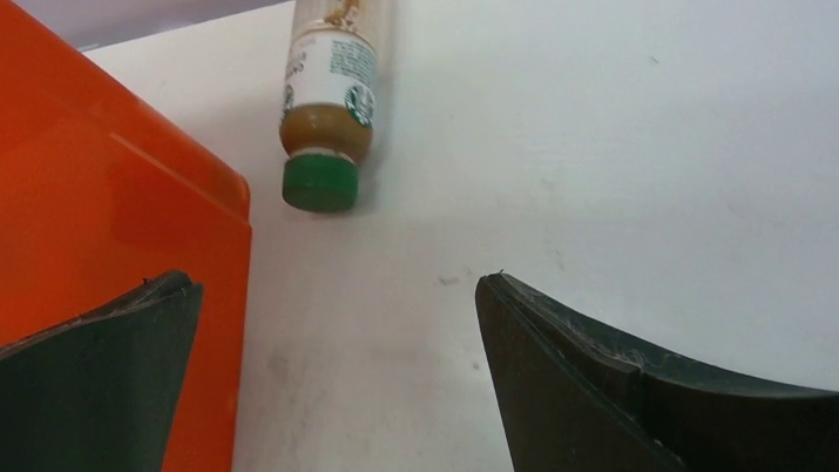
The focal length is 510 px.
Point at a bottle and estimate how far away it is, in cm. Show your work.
Location: (331, 68)
Edge pixels: (286, 70), (376, 78)
Apparent span = √((376 - 286)² + (78 - 70)²) = 90 px
Real span ≈ 4.9 cm
Distance = focal length · real span / apparent span = 510 · 4.9 / 90 = 27.8 cm
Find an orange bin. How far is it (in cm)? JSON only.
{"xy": [38, 194], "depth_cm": 19.1}
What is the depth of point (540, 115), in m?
0.259
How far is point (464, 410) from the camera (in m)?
0.227
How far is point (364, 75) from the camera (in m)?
0.275
